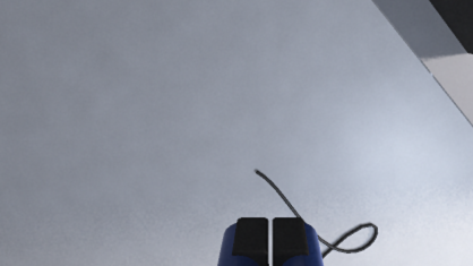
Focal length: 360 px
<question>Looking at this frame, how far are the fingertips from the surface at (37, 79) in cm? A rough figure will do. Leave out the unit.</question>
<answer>32</answer>
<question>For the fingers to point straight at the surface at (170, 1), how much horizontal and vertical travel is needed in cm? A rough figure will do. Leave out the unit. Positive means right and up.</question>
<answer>-9, 8</answer>
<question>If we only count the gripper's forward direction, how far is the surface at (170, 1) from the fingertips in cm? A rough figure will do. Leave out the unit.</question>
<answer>24</answer>
